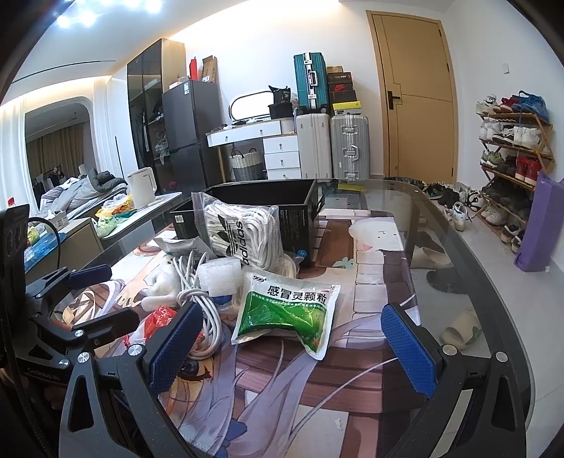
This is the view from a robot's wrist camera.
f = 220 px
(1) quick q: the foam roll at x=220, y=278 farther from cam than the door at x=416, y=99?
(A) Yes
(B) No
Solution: B
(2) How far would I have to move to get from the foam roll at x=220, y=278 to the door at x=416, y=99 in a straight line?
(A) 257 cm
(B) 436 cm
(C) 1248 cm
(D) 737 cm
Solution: A
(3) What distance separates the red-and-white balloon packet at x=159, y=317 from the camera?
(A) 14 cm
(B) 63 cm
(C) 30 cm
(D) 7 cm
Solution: A
